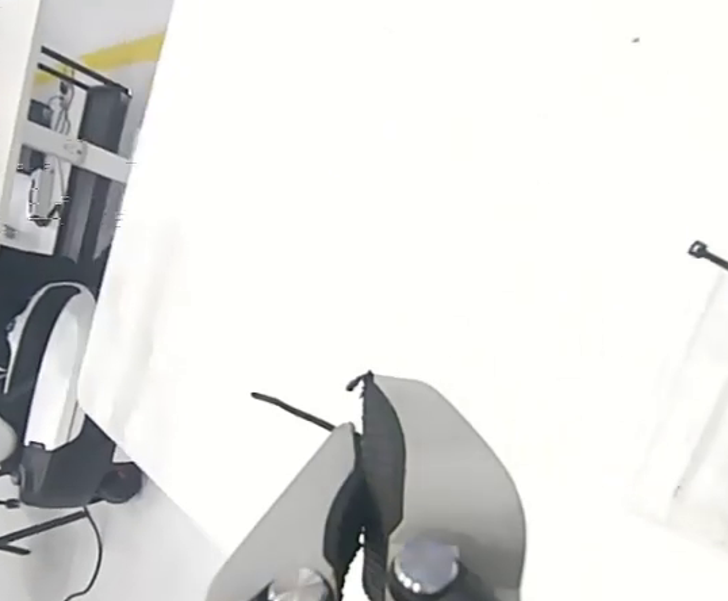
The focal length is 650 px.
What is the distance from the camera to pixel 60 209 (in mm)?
2655

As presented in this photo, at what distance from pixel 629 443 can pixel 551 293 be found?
3.28 inches

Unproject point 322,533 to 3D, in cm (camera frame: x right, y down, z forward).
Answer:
(-0.6, 3.6, 8.7)

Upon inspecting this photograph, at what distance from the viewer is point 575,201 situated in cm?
30.6

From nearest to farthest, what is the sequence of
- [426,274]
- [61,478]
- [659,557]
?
[659,557]
[426,274]
[61,478]

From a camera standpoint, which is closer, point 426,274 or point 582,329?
point 582,329

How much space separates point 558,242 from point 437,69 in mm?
148

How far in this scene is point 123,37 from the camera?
2664 millimetres

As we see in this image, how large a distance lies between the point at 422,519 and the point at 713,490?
0.19 metres

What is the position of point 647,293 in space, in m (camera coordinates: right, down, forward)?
(0.124, -0.001, 0.267)

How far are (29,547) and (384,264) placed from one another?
3.06 meters

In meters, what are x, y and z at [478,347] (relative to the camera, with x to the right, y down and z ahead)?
(0.063, 0.027, 0.323)

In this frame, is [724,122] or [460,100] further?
[460,100]

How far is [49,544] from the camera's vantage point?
2555 millimetres

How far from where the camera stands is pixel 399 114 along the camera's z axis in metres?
0.41

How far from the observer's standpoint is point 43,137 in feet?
5.04

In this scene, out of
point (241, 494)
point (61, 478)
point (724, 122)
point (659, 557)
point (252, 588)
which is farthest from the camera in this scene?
point (61, 478)

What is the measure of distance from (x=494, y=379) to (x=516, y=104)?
14.5 cm

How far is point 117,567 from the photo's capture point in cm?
206.6

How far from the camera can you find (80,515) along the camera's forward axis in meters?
2.30

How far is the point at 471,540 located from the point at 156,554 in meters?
2.09

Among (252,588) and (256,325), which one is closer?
(252,588)

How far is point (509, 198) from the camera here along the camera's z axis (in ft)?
1.10
